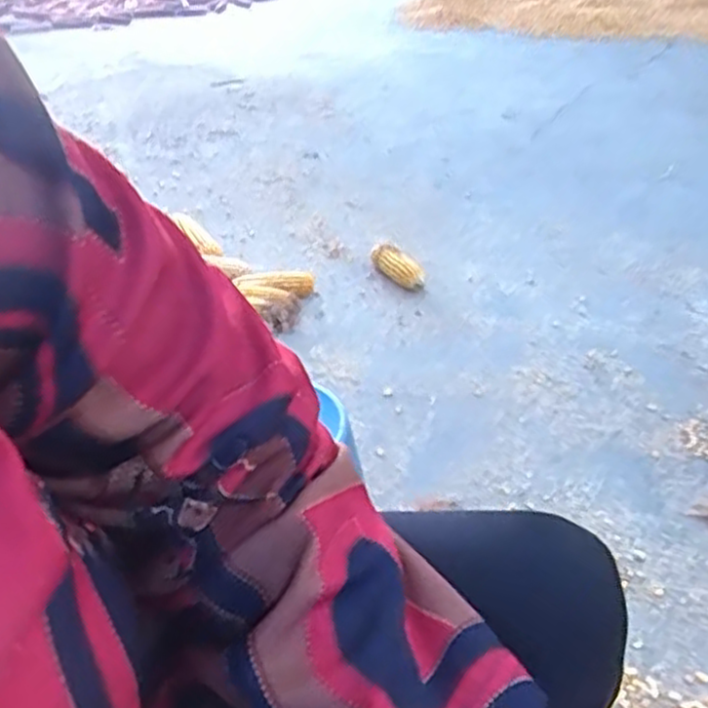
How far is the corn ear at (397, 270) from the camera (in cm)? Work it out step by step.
Endpoints: (373, 248), (423, 285)
True span ≈ 12.1 cm
Span in the image = √((423 − 373)² + (285 − 248)²) = 62 px
Focal length ≈ 750 px
Depth = focal length × true span / span in the image = 750 × 12.1 / 62 = 146.4 cm
